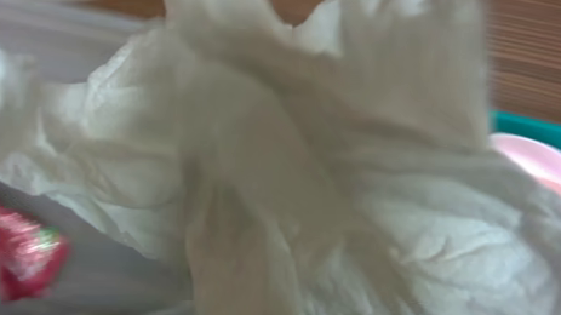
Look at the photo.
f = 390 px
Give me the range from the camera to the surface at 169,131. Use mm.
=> 262 millimetres
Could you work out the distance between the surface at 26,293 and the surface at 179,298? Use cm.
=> 10.9 centimetres
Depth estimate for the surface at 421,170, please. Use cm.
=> 25.0 centimetres
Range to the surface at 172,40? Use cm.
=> 28.5 centimetres
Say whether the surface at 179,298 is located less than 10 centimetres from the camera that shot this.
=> Nope
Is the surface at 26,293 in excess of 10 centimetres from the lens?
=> Yep
